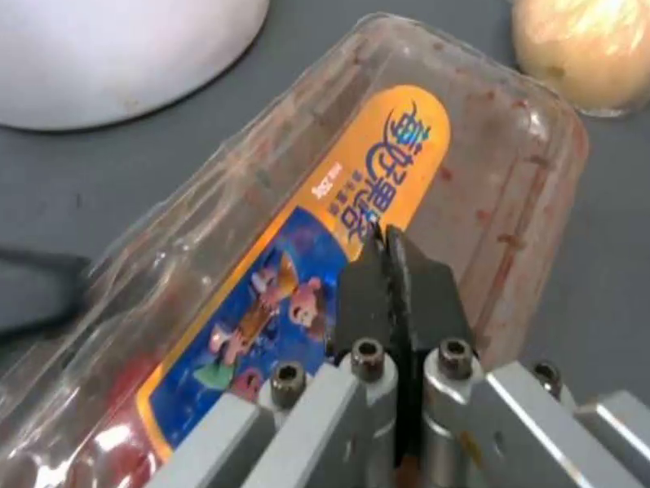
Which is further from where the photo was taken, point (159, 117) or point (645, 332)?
point (159, 117)

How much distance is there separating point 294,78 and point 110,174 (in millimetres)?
97

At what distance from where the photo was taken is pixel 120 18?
17.3cm

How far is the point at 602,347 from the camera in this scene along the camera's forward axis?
13.0cm

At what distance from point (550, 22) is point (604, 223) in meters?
0.081

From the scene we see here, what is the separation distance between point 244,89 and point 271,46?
1.27 inches

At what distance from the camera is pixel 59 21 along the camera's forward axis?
0.541 ft

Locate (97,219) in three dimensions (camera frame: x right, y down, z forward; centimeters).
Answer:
(-9.6, -0.8, 17.5)

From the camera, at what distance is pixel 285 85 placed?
0.213m

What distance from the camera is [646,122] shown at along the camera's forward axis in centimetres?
18.4

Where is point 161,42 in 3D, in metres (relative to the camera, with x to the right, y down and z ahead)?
(-0.075, -0.070, 0.190)

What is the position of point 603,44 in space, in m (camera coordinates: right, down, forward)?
(0.130, -0.070, 0.177)

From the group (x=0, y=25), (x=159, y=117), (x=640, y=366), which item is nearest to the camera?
(x=640, y=366)

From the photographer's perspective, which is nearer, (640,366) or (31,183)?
(640,366)

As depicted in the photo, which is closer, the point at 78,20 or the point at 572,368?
the point at 572,368

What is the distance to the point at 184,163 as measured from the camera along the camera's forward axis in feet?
0.616

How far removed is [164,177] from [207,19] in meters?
0.064

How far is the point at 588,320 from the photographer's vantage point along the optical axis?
0.445 feet

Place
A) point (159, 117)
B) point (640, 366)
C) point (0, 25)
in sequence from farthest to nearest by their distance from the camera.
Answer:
1. point (159, 117)
2. point (0, 25)
3. point (640, 366)

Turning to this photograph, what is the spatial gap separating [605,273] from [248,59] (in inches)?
7.55

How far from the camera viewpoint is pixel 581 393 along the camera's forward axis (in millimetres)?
123

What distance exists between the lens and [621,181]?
0.546 feet

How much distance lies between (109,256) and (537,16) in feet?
0.699
